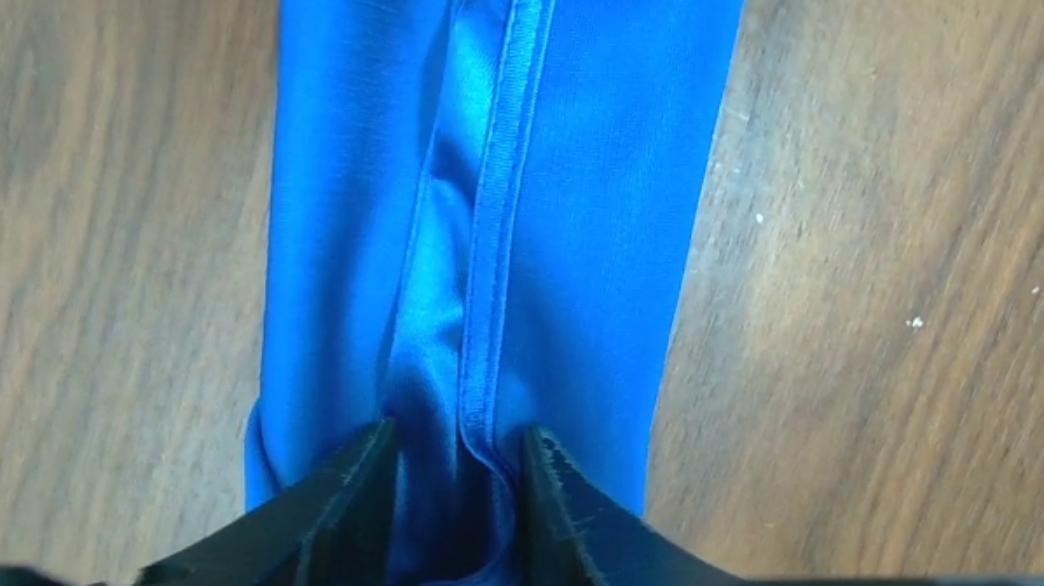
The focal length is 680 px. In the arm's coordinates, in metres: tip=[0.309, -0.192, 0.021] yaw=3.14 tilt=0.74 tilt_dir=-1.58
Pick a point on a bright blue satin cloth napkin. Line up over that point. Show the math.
Bright blue satin cloth napkin: pixel (503, 70)
Where the gripper would land: (459, 440)
Offset right in the image ≈ 0.009 m
Offset up in the image ≈ 0.074 m
Image right, in the arm's axes = (cos(yaw), sin(yaw)) = (cos(3.14), sin(3.14)) = (-1.000, 0.002)
Image up, in the arm's axes = (-sin(yaw), cos(yaw)) = (-0.002, -1.000)
Move = offset right × image right + offset up × image up = 0.009 × (-1.000, 0.002) + 0.074 × (-0.002, -1.000) = (-0.009, -0.074) m
New position = tip + move = (0.309, -0.192) + (-0.009, -0.074) = (0.300, -0.266) m
Distance to move = √((-0.009)² + (-0.074)²) = 0.075 m
Lined up before the move (within 0.02 m)? 0.075 ≥ 0.02, so no
